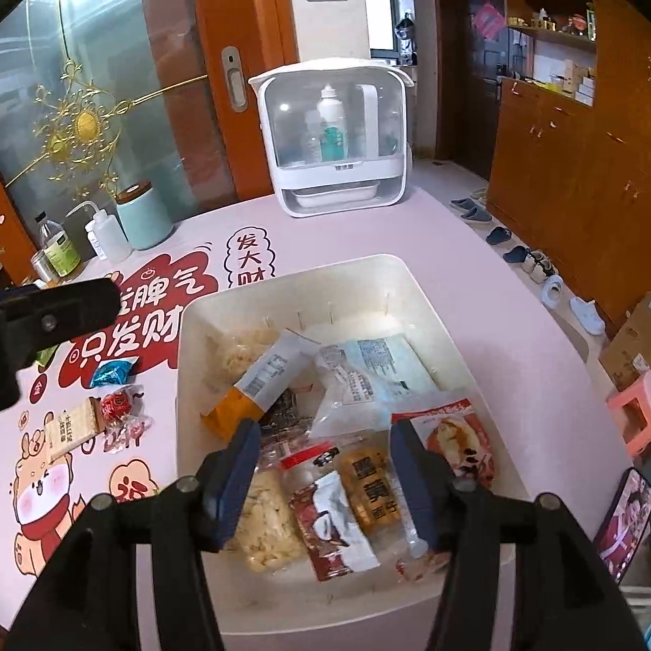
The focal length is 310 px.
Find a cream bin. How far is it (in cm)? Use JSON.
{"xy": [294, 281], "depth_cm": 32.4}
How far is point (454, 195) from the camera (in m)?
2.086
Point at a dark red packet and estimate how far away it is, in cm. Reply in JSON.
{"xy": [334, 521], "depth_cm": 19.6}
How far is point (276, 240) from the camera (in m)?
0.521
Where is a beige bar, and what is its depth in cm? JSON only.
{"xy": [71, 431], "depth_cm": 30.0}
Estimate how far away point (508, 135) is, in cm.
135.9
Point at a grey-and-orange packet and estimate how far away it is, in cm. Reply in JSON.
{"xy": [264, 386], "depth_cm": 27.4}
